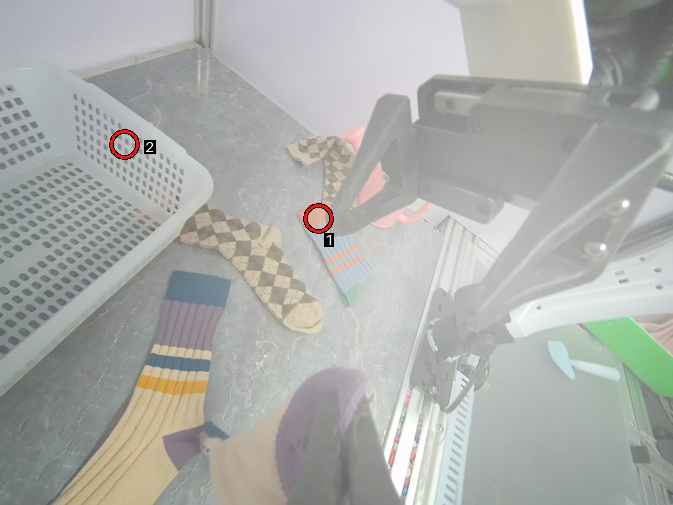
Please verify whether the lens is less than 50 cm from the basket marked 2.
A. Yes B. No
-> A. Yes
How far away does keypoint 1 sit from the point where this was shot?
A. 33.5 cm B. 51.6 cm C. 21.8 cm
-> B. 51.6 cm
